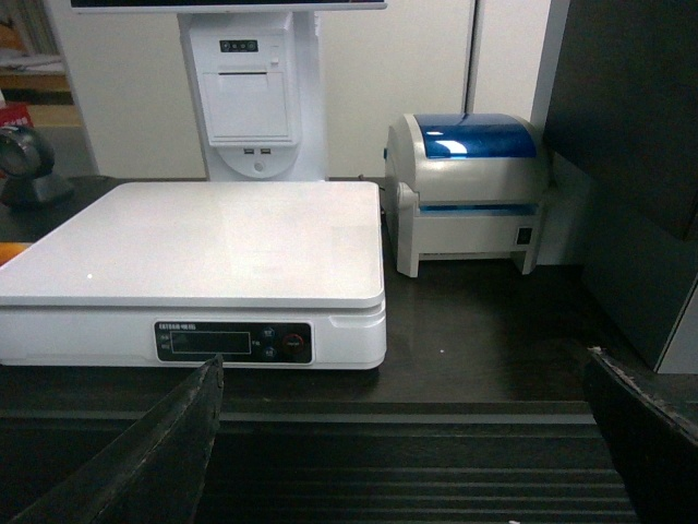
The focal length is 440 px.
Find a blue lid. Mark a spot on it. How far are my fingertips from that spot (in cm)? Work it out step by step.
Where the fingertips would meet: at (394, 372), depth ≈ 10.1 cm
Blue lid: at (473, 141), depth ≈ 49.2 cm
Ahead = object depth − fingertip depth = 49.2 − 10.1 = 39.1 cm
Right of the fingertips ≈ 12.3 cm
Down from the fingertips ≈ -17.0 cm
Total distance = √(ahead² + right² + down²) = √(39.1² + 12.3² + (-17.0)²) = 44.4 cm
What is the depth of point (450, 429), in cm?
39.5
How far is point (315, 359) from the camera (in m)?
0.372
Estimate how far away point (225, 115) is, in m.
0.592
